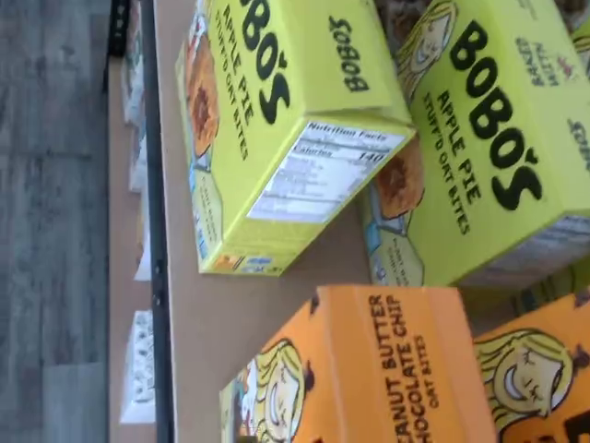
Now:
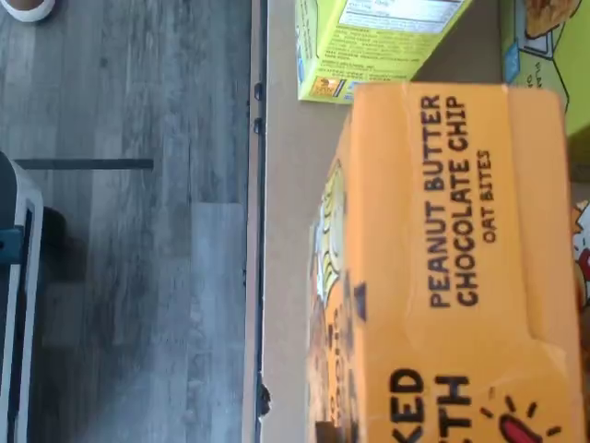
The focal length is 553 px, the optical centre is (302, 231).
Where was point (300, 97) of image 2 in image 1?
[201, 270]
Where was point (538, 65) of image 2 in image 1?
[395, 240]
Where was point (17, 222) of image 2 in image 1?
out of view
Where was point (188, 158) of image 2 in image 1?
[39, 318]
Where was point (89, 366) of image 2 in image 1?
out of view
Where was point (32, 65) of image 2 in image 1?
out of view
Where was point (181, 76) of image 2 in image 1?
[32, 234]
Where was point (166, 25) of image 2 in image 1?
[17, 184]
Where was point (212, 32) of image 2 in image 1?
[67, 191]
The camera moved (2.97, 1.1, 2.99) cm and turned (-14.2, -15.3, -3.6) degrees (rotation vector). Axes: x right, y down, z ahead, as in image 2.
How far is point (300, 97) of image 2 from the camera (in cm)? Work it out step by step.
Match in image 1: (201, 270)
Lens distortion: small
With the camera's turn undone = (201, 270) rotated by (14.2, 15.3, 3.6) degrees = (352, 130)
Shift in x = 352 - 300 = 52 px
Pixels from centre = 352 - 302 = 50 px
Depth = (focal length * move right - pixels from centre * move ahead) / shift = (553 * 2.97 - 50 * 2.99) / 52 = (1642.41 - 149.5) / 52 = 1492.91 / 52 = 28.7 cm
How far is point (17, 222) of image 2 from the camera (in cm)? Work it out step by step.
Match in image 1: out of view, so can't triangulate
Estimated depth ~ 64.7 cm
